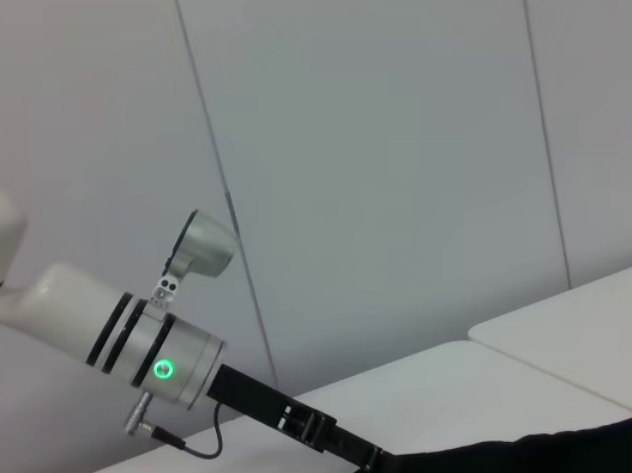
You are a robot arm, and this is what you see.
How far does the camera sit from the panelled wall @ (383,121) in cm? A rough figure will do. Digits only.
83

